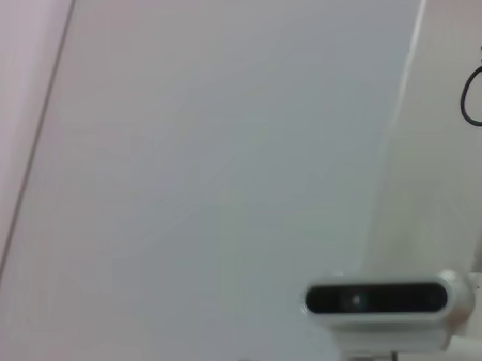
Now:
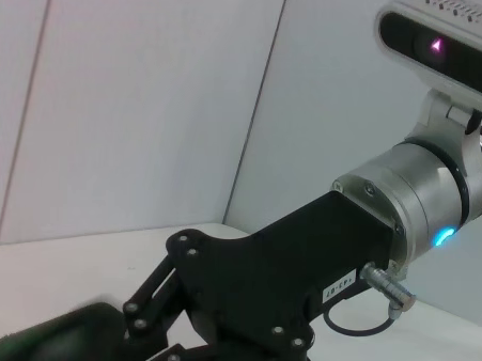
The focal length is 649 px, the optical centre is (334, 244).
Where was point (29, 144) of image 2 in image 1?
out of view
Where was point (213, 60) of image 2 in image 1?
out of view
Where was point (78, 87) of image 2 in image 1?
out of view
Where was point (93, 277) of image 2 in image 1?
out of view
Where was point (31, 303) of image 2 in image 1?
out of view
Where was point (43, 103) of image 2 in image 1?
out of view
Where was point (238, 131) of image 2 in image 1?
out of view
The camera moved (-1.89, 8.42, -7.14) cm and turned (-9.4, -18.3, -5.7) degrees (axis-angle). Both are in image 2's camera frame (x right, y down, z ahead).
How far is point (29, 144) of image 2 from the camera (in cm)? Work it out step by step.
In image 1: out of view, so can't triangulate
Estimated depth ~ 54.4 cm
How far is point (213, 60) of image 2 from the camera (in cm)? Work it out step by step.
In image 1: out of view, so can't triangulate
Estimated depth ~ 75.8 cm
